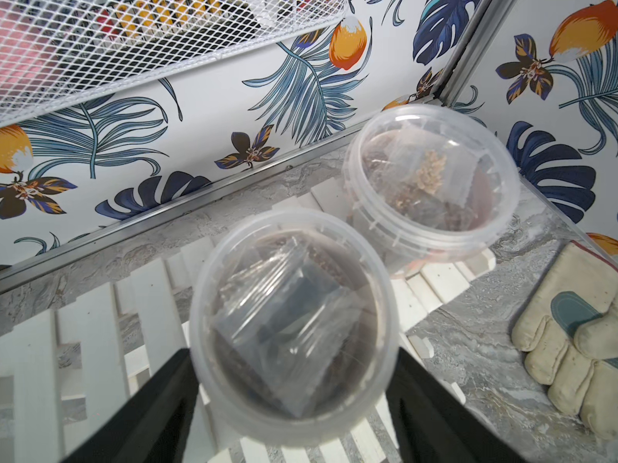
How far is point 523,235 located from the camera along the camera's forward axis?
19.62 inches

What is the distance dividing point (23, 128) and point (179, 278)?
0.33 m

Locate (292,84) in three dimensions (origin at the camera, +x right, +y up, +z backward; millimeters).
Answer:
(-29, 237, -431)

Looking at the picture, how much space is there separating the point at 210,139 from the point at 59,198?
0.25m

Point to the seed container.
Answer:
(293,316)

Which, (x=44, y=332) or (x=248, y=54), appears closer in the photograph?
(x=44, y=332)

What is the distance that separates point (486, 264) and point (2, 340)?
0.883 ft

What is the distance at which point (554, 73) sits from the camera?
0.50 metres

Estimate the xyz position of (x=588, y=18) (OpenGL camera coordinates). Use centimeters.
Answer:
(44.8, 32.1, -43.2)

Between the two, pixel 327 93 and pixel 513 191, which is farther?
pixel 327 93

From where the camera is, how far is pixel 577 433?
380mm

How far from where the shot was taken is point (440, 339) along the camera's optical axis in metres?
0.41

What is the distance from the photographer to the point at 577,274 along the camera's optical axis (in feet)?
1.52

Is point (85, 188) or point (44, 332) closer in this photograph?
point (44, 332)

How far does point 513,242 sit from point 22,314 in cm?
83.0

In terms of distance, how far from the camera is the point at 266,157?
54.3cm

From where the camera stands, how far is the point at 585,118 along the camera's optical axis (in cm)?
49.0

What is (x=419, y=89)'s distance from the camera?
641 mm
